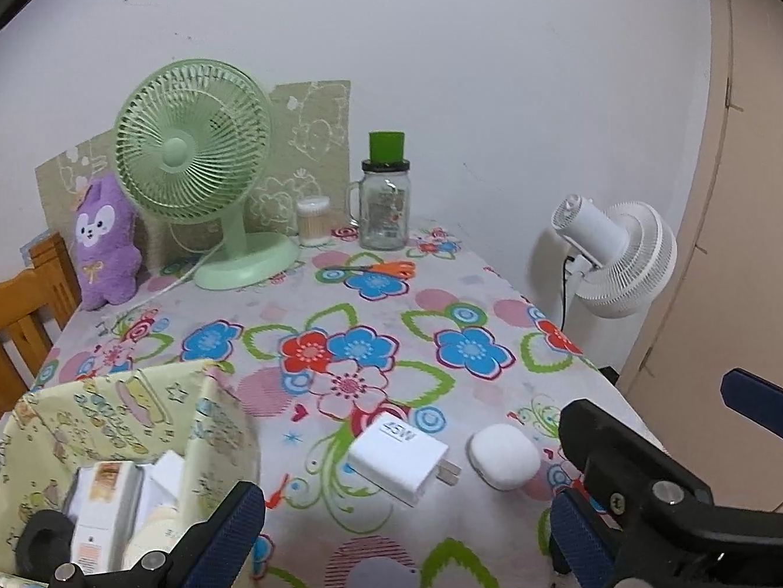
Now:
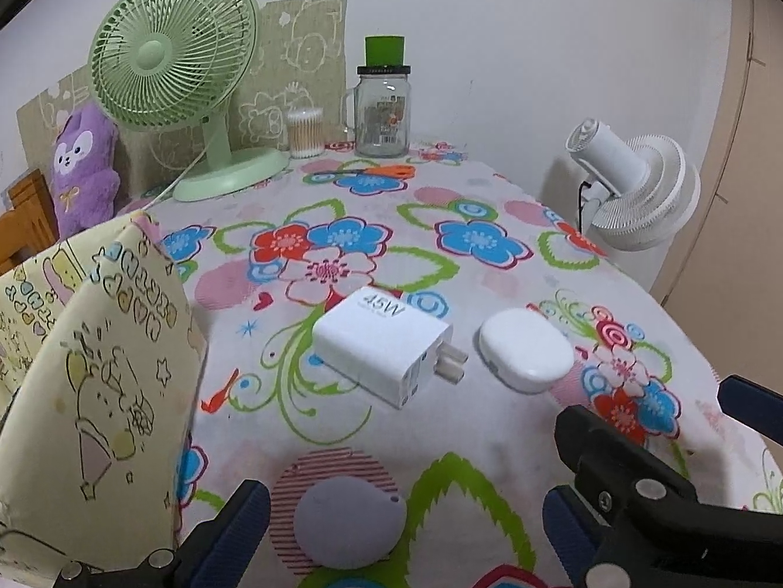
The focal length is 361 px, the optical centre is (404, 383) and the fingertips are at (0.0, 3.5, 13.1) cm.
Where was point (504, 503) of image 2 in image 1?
[486, 570]
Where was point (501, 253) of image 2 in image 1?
[489, 363]
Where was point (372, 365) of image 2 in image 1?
[393, 479]
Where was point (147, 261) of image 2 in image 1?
[224, 405]
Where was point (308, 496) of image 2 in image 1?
[355, 571]
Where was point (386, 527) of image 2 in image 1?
out of view
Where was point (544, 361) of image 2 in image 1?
[518, 467]
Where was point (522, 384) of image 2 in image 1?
[501, 486]
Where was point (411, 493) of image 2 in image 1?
[423, 566]
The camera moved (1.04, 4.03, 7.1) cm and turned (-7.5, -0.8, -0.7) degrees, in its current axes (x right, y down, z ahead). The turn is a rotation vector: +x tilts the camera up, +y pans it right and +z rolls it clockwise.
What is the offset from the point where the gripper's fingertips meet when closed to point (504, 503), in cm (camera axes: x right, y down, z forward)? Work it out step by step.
Match in image 1: (486, 570)
Lens distortion: too large to triangulate
Depth by eye: about 14.4 cm
Right of the camera: about 4.3 cm
Down from the camera: about 5.1 cm
Offset = (right, down, depth) - fingertips = (4.3, 5.1, 14.4) - (0.0, 3.5, 13.1) = (4.3, 1.6, 1.3) cm
Would the fingertips close on that exact spot? no
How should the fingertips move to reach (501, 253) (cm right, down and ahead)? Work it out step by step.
Match in image 1: (489, 363)
Lens distortion: too large to triangulate
Depth by eye: about 26.9 cm
Right of the camera: about 7.8 cm
Down from the camera: about -10.5 cm
Offset = (right, down, depth) - fingertips = (7.8, -10.5, 26.9) - (0.0, 3.5, 13.1) = (7.8, -14.0, 13.8) cm
Would the fingertips close on that exact spot? no
